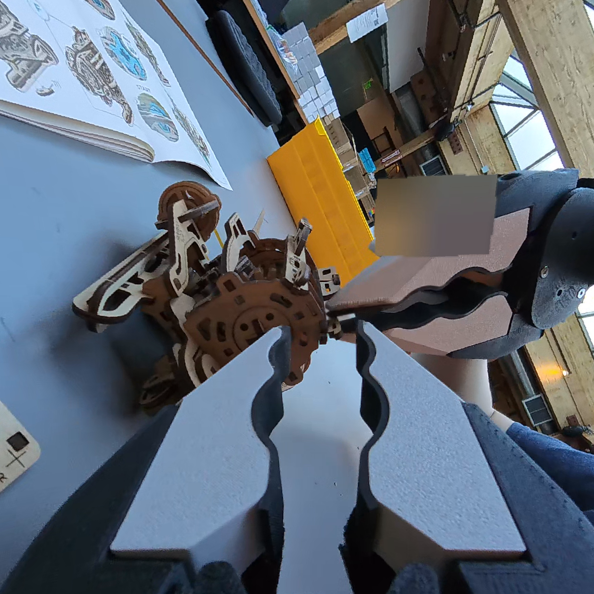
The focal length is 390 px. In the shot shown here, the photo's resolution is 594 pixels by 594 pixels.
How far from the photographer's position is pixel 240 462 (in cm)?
7.6

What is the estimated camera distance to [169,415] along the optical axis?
0.298 ft

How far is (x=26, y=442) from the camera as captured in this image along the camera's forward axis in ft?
0.357

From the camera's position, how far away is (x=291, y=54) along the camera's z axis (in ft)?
9.643

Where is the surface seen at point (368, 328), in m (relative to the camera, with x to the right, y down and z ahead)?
(0.024, 0.011, 0.125)

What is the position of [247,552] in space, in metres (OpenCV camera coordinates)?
(-0.009, 0.048, 0.066)

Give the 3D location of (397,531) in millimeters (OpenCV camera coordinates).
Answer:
(18, 41, 61)

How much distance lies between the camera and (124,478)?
0.242 ft

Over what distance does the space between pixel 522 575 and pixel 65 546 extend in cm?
7.4

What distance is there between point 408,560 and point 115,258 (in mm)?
182

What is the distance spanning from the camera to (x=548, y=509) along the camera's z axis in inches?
2.38

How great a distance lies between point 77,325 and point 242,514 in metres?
0.118

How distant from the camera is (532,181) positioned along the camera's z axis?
172mm

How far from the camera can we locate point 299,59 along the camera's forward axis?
328.8 cm

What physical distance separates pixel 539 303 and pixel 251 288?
0.150 metres

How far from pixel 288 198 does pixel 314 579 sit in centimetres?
56.4

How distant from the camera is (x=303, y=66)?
10.792 feet
